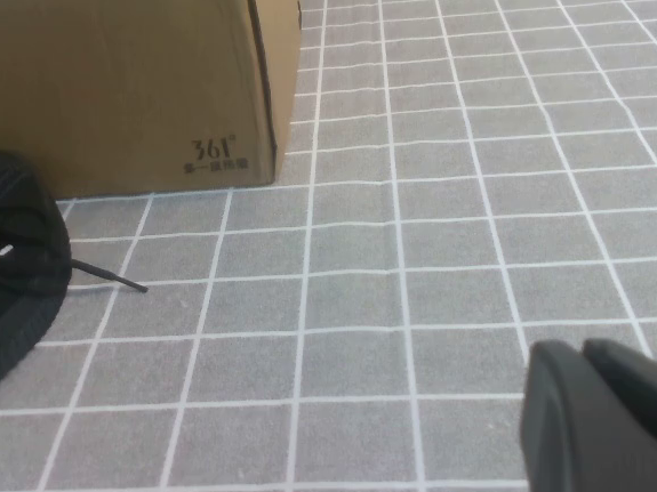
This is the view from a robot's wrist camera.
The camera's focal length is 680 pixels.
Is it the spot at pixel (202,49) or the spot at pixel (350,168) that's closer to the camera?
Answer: the spot at pixel (202,49)
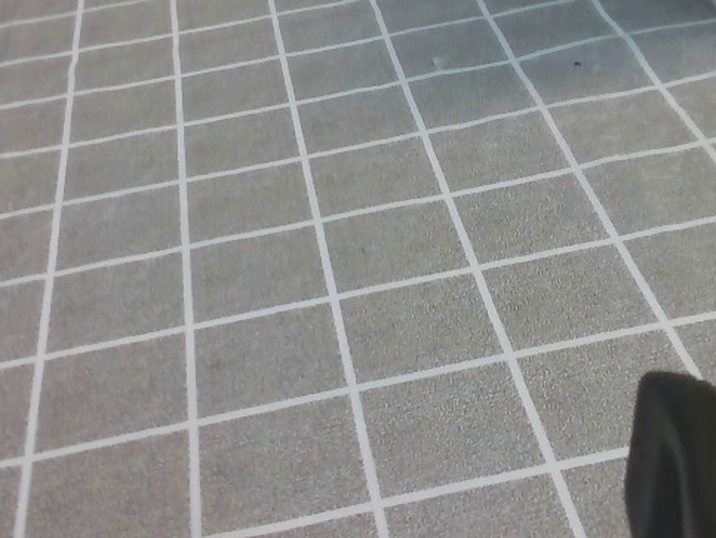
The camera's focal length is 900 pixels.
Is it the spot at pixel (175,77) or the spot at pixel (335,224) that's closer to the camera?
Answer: the spot at pixel (335,224)
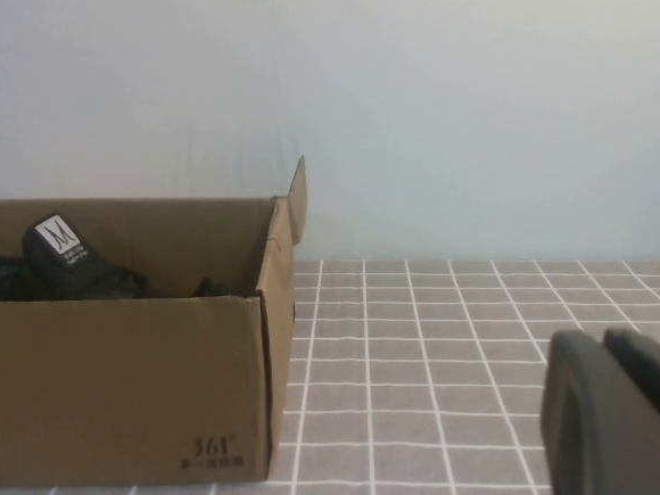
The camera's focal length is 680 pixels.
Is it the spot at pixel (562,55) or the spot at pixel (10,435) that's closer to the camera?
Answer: the spot at pixel (10,435)
